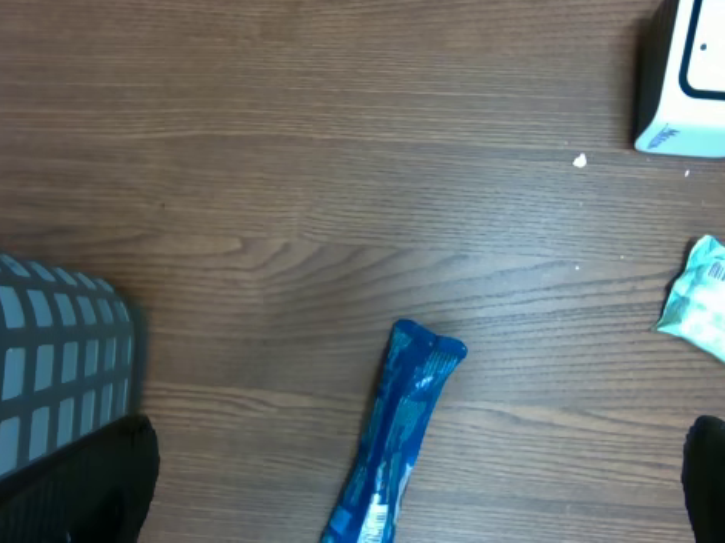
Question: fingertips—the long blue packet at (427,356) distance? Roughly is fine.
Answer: About 28 centimetres from the long blue packet at (427,356).

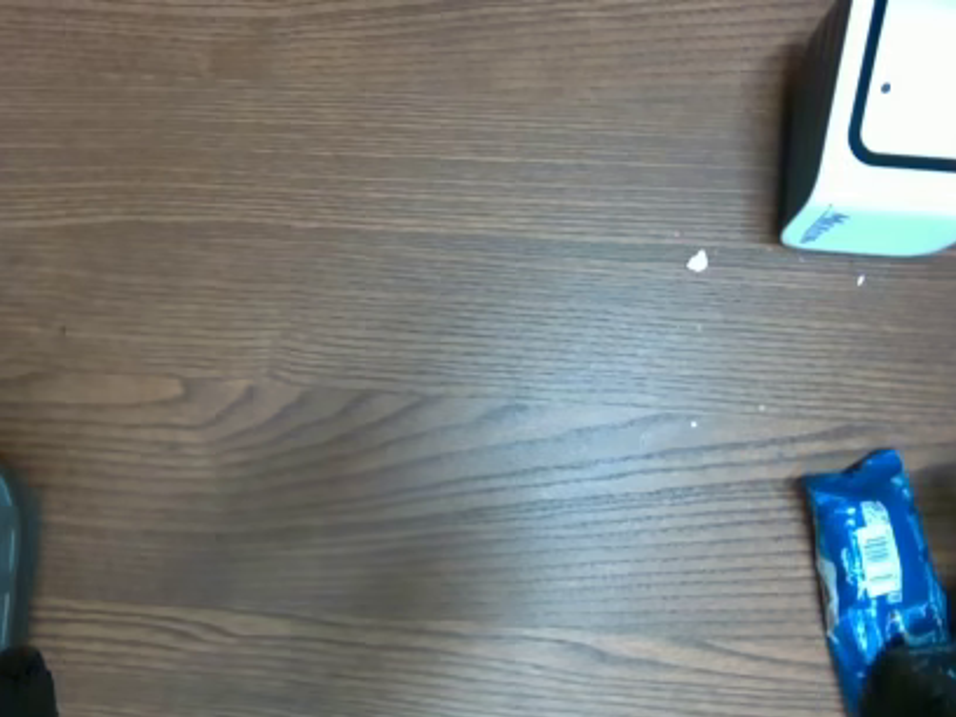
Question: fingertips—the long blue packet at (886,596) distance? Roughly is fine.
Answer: About 36 centimetres from the long blue packet at (886,596).

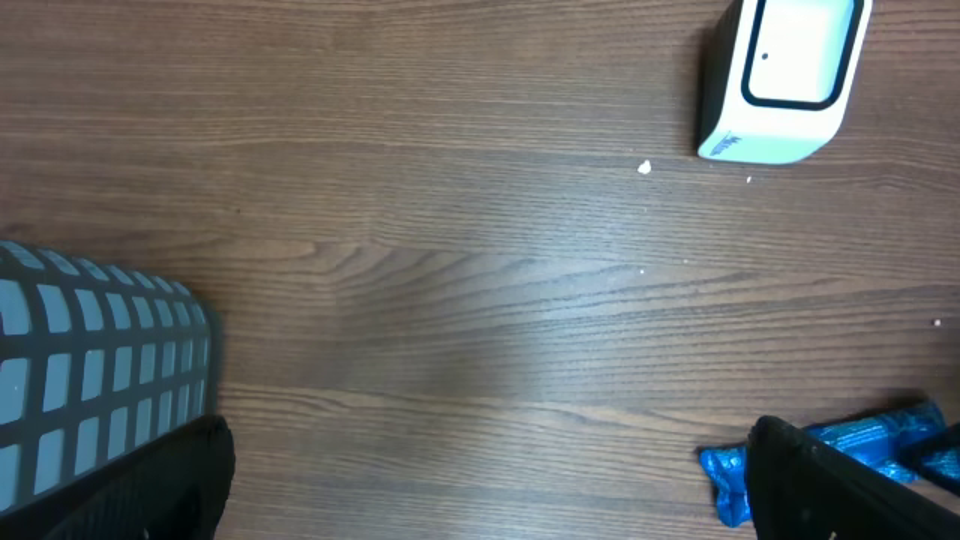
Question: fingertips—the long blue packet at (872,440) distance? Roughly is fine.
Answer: About 42 centimetres from the long blue packet at (872,440).

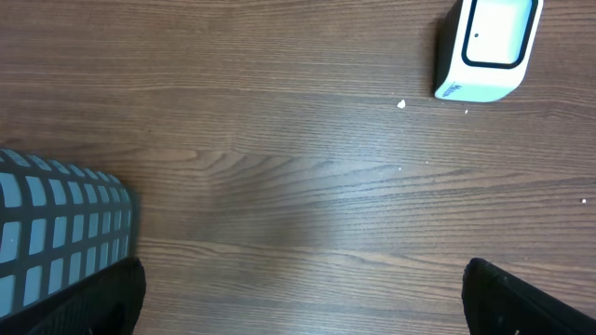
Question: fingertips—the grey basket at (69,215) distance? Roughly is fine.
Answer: About 25 centimetres from the grey basket at (69,215).

